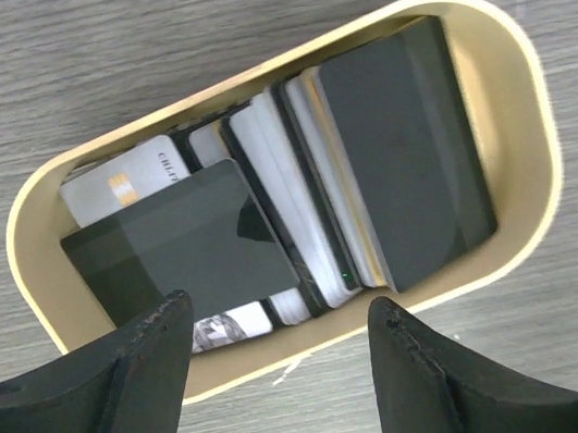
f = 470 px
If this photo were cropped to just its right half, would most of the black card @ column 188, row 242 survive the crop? No.
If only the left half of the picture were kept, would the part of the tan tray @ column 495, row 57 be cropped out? Yes.
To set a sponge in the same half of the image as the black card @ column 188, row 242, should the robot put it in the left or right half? Left.
